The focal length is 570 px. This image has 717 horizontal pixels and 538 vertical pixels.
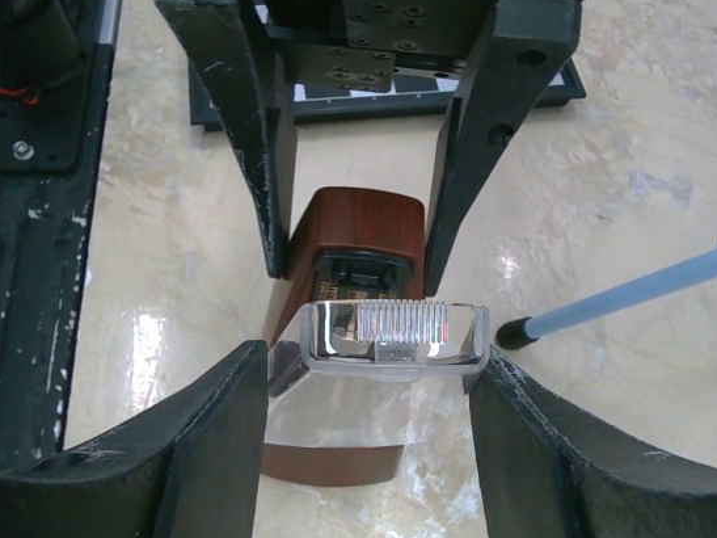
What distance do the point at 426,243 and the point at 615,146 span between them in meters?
0.33

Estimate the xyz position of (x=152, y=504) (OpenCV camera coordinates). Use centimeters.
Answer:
(-2.4, 2.8, 6.7)

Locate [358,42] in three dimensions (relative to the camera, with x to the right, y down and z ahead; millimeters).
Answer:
(0, -72, 184)

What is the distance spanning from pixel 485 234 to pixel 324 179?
0.422 ft

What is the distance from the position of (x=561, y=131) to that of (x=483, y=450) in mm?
403

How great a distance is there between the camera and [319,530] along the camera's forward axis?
1.073 ft

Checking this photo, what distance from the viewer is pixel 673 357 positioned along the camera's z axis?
15.30 inches

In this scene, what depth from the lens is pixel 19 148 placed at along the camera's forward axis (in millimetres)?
411

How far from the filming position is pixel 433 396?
125mm

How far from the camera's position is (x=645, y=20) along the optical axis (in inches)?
21.40

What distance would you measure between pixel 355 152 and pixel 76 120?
21.0cm

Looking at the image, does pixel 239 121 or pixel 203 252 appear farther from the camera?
pixel 203 252

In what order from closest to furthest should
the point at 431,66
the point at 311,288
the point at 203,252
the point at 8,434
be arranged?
the point at 311,288
the point at 431,66
the point at 8,434
the point at 203,252

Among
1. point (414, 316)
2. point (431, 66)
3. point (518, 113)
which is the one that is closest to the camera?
point (414, 316)

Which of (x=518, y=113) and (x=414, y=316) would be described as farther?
(x=518, y=113)

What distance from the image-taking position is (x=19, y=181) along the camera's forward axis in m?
0.41

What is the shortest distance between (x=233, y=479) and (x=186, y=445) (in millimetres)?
26

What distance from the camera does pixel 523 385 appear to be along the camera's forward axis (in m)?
0.11

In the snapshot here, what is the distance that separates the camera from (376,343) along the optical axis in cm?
10.8

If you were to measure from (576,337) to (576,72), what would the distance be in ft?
0.75

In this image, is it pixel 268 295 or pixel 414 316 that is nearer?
pixel 414 316

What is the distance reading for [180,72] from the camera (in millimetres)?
473

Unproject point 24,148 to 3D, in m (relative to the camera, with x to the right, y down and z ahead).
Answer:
(-0.238, -0.085, 0.412)
